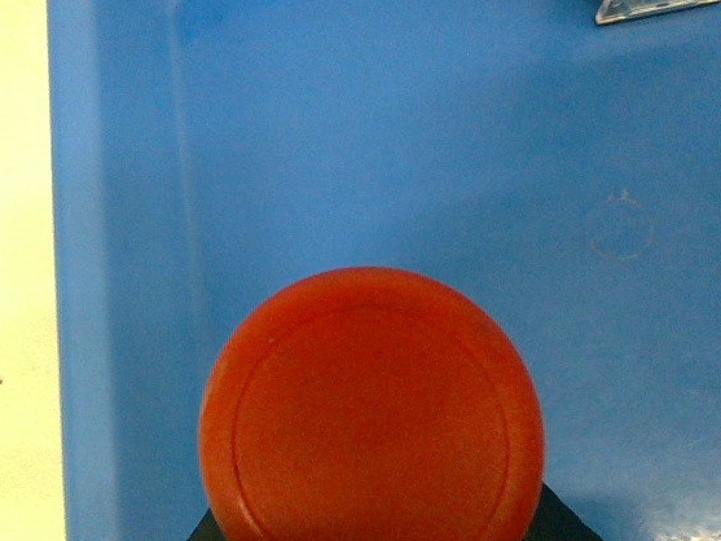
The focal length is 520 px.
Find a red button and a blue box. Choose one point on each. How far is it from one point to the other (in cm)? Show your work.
Red button: at (372, 425), depth: about 6.0 cm
Blue box: at (264, 130), depth: about 14.7 cm
Offset in the image plane: about 6.4 cm
Depth offset = 14.7 - 6.0 = 8.7 cm
Total distance = sqrt(offset in the image plane^2 + depth offset^2) = sqrt(6.4^2 + 8.7^2) = 10.8 cm
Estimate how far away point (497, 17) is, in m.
0.14
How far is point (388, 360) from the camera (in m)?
0.06
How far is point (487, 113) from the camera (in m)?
0.14
